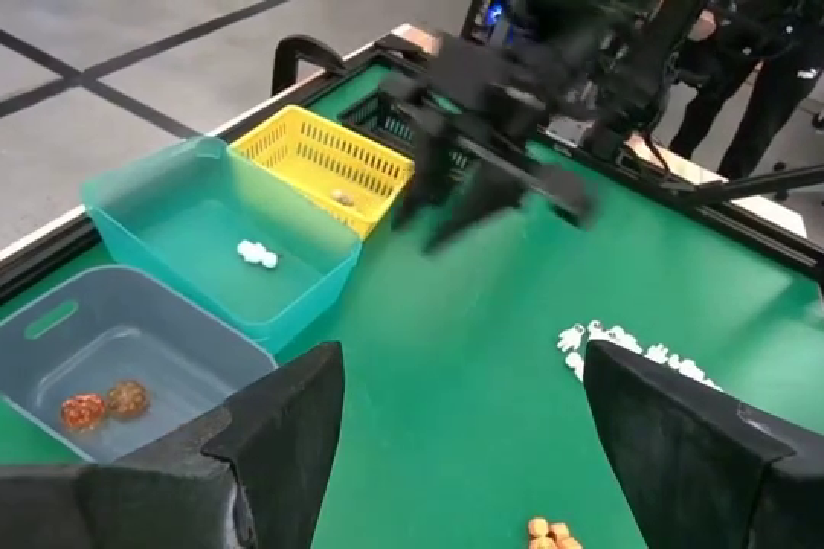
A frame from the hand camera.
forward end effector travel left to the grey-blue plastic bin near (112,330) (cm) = 22.6
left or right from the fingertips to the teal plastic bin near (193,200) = left
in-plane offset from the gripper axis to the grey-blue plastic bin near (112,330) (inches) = left: 9.2; down: 4.0
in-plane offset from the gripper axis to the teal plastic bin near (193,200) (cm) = left: 22.4; down: 3.3
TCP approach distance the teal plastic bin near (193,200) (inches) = 14.3
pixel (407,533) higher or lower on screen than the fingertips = lower
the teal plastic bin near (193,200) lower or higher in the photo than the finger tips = higher
